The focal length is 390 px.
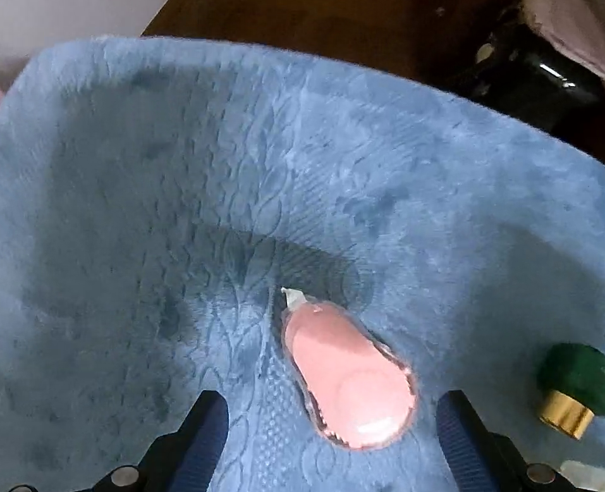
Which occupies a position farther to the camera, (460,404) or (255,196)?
(255,196)

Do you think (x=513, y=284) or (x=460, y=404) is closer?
(x=460, y=404)

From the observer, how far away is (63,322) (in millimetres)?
165

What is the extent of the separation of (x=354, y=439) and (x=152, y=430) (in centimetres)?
9.2

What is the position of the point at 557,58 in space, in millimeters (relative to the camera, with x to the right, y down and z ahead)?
(480, -388, 576)

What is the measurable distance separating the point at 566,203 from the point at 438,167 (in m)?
0.088

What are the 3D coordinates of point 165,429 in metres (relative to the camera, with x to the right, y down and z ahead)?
(-0.064, 0.081, 0.155)

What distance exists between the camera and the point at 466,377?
16.7 centimetres

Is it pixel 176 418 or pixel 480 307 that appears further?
pixel 480 307

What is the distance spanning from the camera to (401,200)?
0.190 meters

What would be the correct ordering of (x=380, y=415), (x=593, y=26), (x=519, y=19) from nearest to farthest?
1. (x=380, y=415)
2. (x=593, y=26)
3. (x=519, y=19)

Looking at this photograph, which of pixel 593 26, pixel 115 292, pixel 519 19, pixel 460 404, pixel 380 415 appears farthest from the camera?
pixel 519 19

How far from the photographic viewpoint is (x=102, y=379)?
159 millimetres

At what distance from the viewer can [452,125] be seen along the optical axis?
0.205 m

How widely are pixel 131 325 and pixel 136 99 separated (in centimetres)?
12.7

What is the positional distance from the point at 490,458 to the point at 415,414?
0.095 metres

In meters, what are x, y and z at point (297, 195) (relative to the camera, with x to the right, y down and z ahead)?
(-0.003, -0.024, 0.188)

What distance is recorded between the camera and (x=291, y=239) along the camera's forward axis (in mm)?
181

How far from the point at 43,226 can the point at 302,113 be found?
15.3 centimetres

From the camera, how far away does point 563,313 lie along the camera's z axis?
178 millimetres

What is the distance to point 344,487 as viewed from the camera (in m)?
0.151

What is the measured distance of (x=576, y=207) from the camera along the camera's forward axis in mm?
197

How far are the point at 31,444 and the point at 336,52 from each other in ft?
3.706
